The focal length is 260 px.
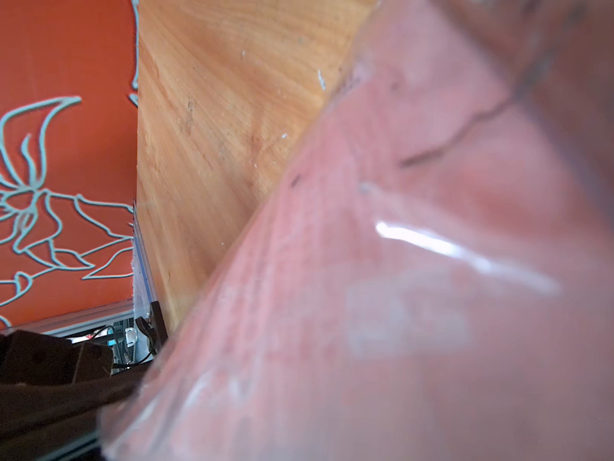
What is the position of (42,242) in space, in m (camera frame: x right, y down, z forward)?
(-0.470, 0.021, 0.437)

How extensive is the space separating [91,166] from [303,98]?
0.477 m

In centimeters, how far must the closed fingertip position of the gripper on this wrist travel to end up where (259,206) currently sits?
6.7

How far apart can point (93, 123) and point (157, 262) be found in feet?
0.770

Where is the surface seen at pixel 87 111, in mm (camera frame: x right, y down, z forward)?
(-326, -163, 364)

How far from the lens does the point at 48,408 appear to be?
85 mm

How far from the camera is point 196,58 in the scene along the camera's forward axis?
170 mm

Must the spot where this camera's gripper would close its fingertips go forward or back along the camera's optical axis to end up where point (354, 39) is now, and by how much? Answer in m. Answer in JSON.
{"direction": "back", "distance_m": 0.020}

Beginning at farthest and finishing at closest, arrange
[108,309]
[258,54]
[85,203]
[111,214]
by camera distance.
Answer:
[108,309], [111,214], [85,203], [258,54]

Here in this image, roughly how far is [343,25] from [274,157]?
51mm

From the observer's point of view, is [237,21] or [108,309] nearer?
[237,21]

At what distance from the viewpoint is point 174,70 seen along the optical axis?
0.209m

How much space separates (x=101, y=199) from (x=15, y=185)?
4.15 inches

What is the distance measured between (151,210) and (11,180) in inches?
9.18

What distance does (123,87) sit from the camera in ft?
1.219

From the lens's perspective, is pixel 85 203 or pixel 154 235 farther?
pixel 85 203

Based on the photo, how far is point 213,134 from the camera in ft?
0.523

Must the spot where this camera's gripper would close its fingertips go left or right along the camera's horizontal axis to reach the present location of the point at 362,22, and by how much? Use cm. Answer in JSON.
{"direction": "right", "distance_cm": 2.0}

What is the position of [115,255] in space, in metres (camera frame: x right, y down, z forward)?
(-0.408, 0.049, 0.531)

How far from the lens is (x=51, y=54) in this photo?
31.0cm

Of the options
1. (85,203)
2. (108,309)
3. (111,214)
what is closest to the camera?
(85,203)

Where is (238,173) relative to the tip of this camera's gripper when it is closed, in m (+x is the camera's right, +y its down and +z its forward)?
(-0.034, -0.078, 0.042)

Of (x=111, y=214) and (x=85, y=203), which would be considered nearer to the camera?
(x=85, y=203)

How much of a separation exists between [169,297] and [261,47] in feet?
0.925

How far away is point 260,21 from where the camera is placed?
0.358ft

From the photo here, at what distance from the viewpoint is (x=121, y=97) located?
37.7cm

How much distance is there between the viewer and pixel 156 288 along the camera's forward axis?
1.173ft
